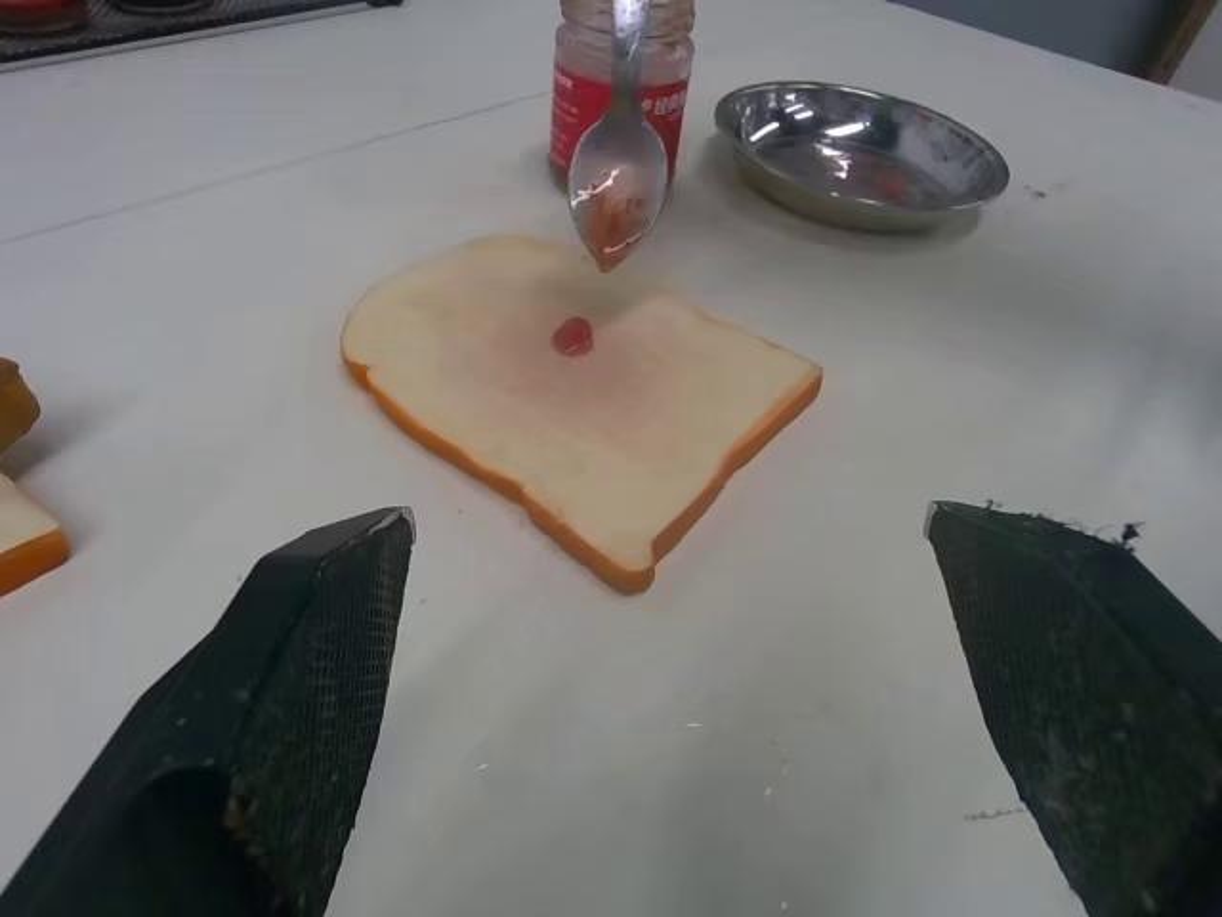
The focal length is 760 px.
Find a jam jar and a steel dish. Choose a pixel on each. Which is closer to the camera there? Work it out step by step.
Jam jar: pixel (663, 111), depth ~ 30.8 cm
Steel dish: pixel (860, 155), depth ~ 38.6 cm
Compare the depths: 30.8 < 38.6
Closer to the camera: jam jar
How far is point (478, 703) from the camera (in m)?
0.17
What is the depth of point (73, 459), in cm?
19.9
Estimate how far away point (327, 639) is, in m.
0.07
